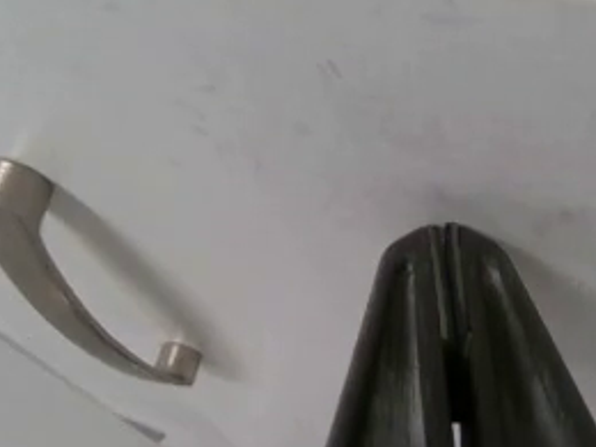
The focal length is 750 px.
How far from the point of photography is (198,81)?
131 millimetres

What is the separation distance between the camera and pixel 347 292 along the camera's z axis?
0.179 meters

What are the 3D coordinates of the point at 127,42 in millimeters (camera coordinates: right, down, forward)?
(-27, -29, 131)

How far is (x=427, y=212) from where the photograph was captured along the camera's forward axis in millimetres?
134

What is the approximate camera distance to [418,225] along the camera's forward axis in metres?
0.139

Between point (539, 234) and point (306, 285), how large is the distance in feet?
0.241

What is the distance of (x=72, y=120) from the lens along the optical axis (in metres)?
0.163

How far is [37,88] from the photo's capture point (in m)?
0.158

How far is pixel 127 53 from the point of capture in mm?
134

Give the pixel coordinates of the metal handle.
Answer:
[67,301]

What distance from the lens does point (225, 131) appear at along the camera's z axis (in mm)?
140

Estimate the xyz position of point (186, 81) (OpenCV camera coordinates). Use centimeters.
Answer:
(-1.8, -2.4, 13.2)
